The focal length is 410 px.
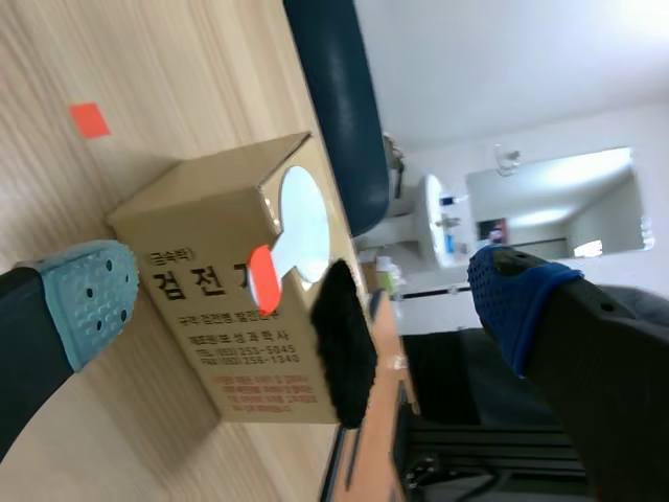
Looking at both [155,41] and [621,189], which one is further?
[621,189]

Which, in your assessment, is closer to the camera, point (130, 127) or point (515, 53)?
point (130, 127)

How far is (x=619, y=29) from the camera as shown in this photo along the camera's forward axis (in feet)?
5.209

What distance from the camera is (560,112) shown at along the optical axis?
2232mm

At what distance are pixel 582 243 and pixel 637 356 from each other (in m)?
3.161

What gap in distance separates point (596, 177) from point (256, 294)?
2.793 meters

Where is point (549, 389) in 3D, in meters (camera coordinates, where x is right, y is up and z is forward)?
(0.044, -0.030, 0.085)

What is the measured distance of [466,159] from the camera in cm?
254.2

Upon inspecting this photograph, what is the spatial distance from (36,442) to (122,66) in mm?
220

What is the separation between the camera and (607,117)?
226.0 centimetres

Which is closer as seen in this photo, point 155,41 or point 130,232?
point 130,232

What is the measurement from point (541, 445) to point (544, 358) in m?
0.824

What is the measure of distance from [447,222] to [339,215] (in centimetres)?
197.0

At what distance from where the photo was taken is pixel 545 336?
0.283 feet

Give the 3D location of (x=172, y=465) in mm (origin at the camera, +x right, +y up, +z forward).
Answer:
(-107, -138, 257)

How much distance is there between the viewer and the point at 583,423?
0.075 meters

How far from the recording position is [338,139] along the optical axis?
632 mm

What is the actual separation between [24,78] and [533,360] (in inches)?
9.97

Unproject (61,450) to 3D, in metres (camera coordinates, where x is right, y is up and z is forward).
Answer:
(-0.135, -0.097, 0.194)

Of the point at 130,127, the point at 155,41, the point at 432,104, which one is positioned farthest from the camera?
the point at 432,104

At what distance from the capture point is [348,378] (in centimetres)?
26.3

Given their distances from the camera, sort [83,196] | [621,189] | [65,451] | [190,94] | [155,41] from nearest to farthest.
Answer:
1. [65,451]
2. [83,196]
3. [155,41]
4. [190,94]
5. [621,189]

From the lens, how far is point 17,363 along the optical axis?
3.12 inches
